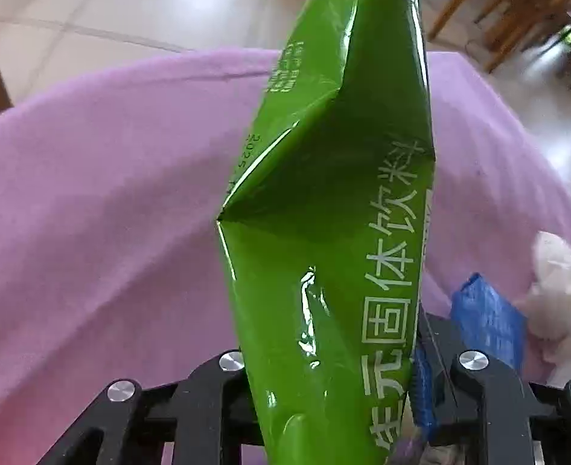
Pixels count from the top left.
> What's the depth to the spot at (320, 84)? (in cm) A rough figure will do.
roughly 8 cm
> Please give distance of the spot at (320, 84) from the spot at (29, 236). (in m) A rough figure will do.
roughly 0.13 m
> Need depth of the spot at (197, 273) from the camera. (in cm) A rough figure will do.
roughly 15 cm
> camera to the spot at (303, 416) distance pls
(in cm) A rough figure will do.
roughly 7 cm
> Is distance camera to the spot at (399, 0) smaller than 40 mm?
no
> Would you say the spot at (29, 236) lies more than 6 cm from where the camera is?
yes
